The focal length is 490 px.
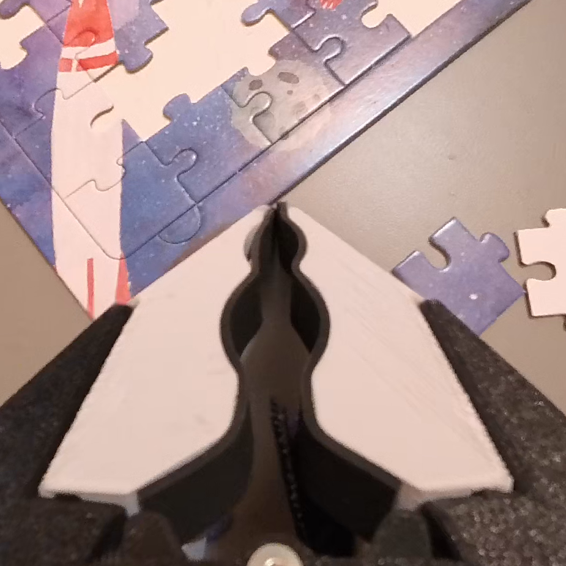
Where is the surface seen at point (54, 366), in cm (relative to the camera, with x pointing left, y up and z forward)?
(3.8, -1.4, 8.2)

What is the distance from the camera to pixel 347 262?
10.7 cm

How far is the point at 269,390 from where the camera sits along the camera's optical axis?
5.82 inches

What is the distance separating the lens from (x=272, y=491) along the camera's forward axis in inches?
5.66

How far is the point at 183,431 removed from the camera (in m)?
0.072

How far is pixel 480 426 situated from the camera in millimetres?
73

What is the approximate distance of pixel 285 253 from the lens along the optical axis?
5.04 inches

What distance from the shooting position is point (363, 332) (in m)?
0.089

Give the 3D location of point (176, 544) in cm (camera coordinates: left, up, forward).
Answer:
(1.3, -3.0, 5.9)

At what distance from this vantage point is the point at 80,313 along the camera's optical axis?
15.0 cm

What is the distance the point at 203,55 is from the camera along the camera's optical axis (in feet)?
0.540
